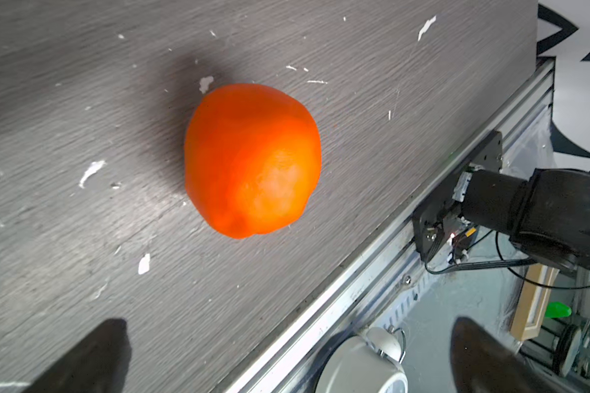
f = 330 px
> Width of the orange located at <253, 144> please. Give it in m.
0.066 meters
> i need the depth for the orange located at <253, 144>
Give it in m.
0.146 meters
